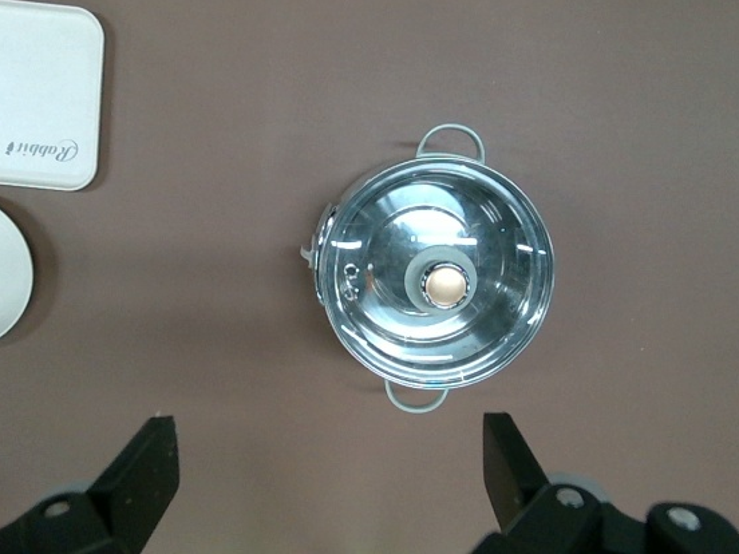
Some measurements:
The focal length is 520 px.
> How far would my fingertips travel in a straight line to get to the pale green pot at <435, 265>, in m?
Measured from the fingertips, the pale green pot at <435, 265> is 0.342 m away.
